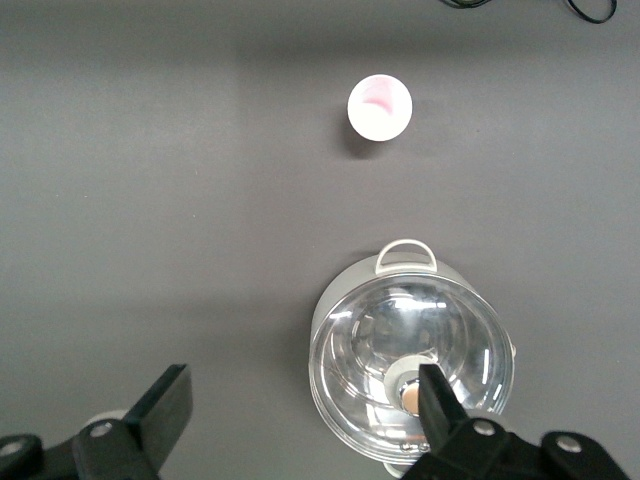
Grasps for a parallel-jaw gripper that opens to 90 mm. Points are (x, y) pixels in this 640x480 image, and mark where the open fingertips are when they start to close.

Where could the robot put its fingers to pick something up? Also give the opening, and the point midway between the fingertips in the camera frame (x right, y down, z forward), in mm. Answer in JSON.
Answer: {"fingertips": [[346, 94], [407, 132]], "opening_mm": 90, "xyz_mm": [69, -162, 489]}

